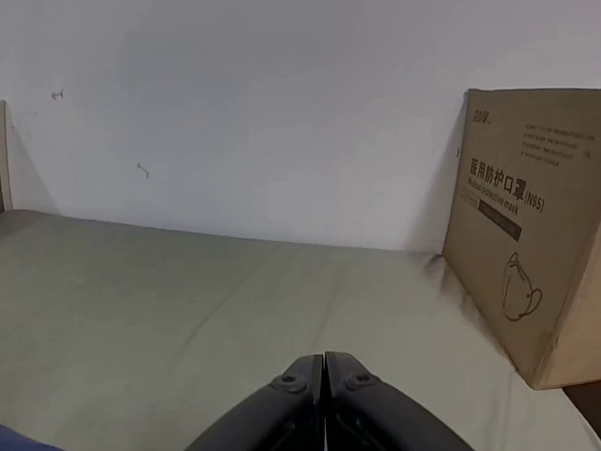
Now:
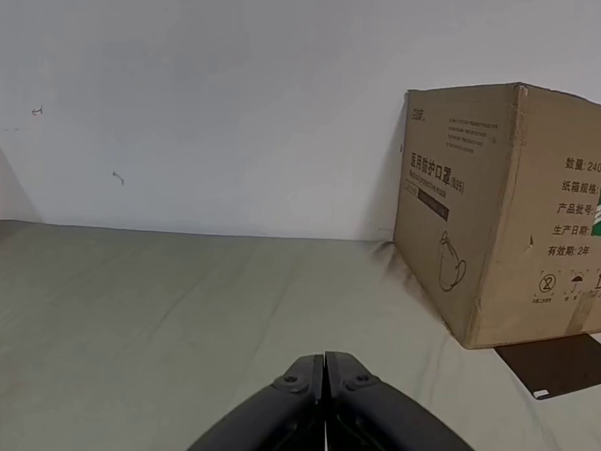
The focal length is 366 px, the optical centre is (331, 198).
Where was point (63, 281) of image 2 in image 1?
[75, 287]
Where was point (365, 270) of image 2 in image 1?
[417, 288]
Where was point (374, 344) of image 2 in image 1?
[435, 384]
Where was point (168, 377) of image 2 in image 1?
[193, 420]
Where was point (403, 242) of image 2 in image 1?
[456, 256]
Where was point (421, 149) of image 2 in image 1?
[485, 155]
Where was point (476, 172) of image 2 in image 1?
[561, 189]
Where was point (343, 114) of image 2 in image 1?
[397, 111]
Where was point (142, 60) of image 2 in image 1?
[175, 42]
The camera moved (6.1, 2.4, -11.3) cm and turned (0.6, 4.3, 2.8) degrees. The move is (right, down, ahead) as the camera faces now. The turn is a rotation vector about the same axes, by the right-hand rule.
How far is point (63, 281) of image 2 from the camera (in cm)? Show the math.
Same point in image 1: (75, 287)
Lens distortion: too large to triangulate
Depth by eye ≈ 71.3 cm
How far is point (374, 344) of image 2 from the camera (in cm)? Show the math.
Same point in image 1: (435, 384)
Lens distortion: too large to triangulate
Depth by eye ≈ 64.8 cm
